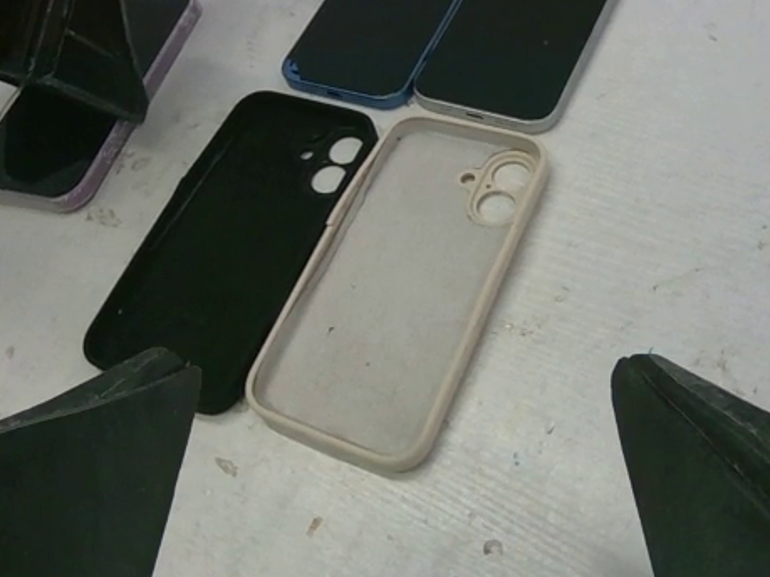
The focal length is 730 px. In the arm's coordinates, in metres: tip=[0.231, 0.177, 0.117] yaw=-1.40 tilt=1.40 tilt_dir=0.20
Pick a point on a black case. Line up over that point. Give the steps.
Black case: at (200, 292)
Spot straight below the gripper: (471, 499)
Offset right in the picture ≈ -0.111 m
Offset up in the picture ≈ 0.090 m
Picture right, in the arm's axes = (cos(yaw), sin(yaw)) = (cos(-1.40), sin(-1.40)) = (0.170, -0.985)
Picture up, in the arm's axes = (-sin(yaw), cos(yaw)) = (0.985, 0.170)
Move = offset right × picture right + offset up × picture up = -0.111 × (0.170, -0.985) + 0.090 × (0.985, 0.170) = (0.070, 0.125) m
Target = tip + move = (0.231, 0.177) + (0.070, 0.125) = (0.301, 0.302) m
Length of the move = √(0.070² + 0.125²) = 0.143 m
Lined up already (within 0.02 m)? 0.143 ≥ 0.02, so no
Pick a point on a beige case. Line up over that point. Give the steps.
Beige case: at (359, 369)
Spot straight below the gripper: (471, 499)
Offset right in the picture ≈ -0.040 m
Offset up in the picture ≈ 0.050 m
Picture right, in the arm's axes = (cos(yaw), sin(yaw)) = (cos(-1.40), sin(-1.40)) = (0.170, -0.985)
Picture up, in the arm's axes = (-sin(yaw), cos(yaw)) = (0.985, 0.170)
Move = offset right × picture right + offset up × picture up = -0.040 × (0.170, -0.985) + 0.050 × (0.985, 0.170) = (0.042, 0.048) m
Target = tip + move = (0.231, 0.177) + (0.042, 0.048) = (0.273, 0.225) m
Length of the move = √(0.042² + 0.048²) = 0.064 m
Lined up already (within 0.02 m)? 0.064 ≥ 0.02, so no
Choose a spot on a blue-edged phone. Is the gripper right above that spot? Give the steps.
Blue-edged phone: at (354, 62)
Spot straight below the gripper: (471, 499)
Offset right in the picture ≈ -0.047 m
Offset up in the picture ≈ 0.210 m
Picture right, in the arm's axes = (cos(yaw), sin(yaw)) = (cos(-1.40), sin(-1.40)) = (0.170, -0.985)
Picture up, in the arm's axes = (-sin(yaw), cos(yaw)) = (0.985, 0.170)
Move = offset right × picture right + offset up × picture up = -0.047 × (0.170, -0.985) + 0.210 × (0.985, 0.170) = (0.199, 0.082) m
Target = tip + move = (0.231, 0.177) + (0.199, 0.082) = (0.430, 0.259) m
Length of the move = √(0.199² + 0.082²) = 0.215 m
Lined up (within 0.02 m)? 0.215 ≥ 0.02, so no
